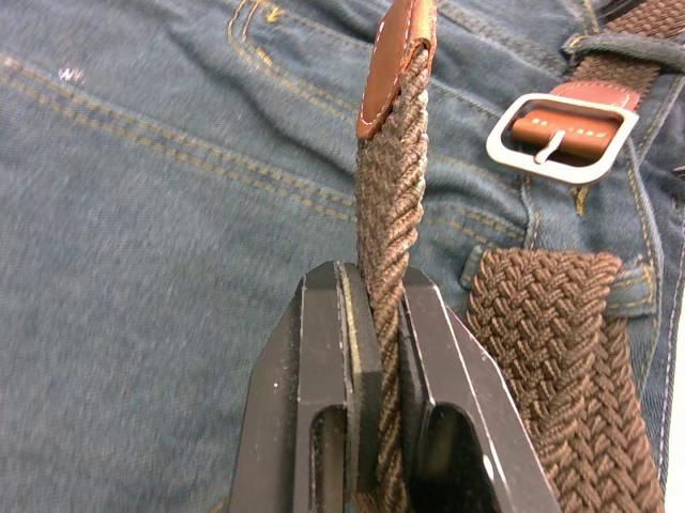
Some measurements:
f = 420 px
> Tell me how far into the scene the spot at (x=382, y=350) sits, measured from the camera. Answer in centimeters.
about 6.6 centimeters
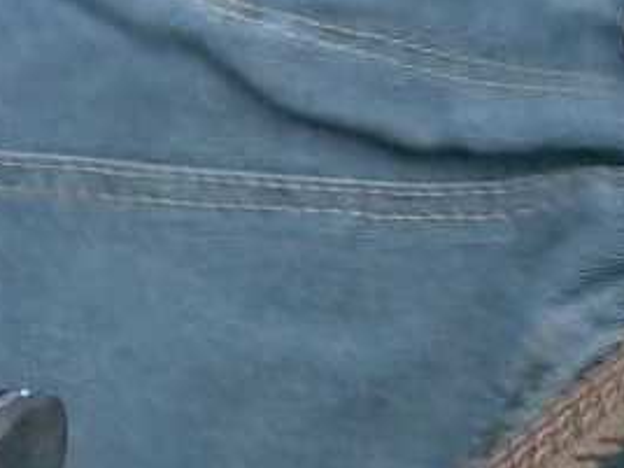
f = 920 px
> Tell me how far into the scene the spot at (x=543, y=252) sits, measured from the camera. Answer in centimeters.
about 18.7 centimeters
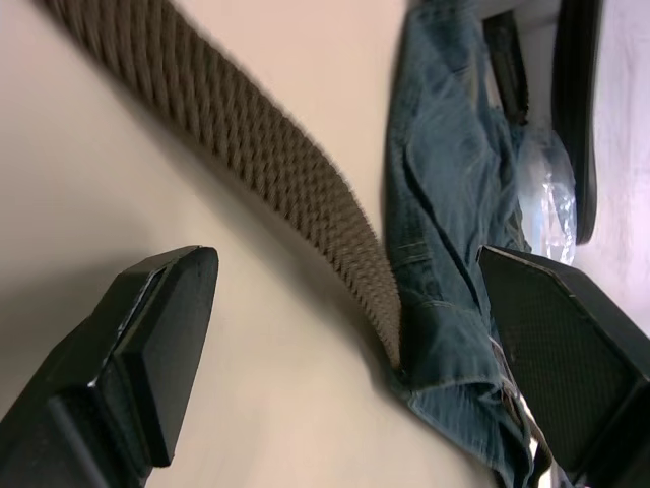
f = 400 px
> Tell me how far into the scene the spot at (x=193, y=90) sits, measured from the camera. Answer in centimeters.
about 10.2 centimeters
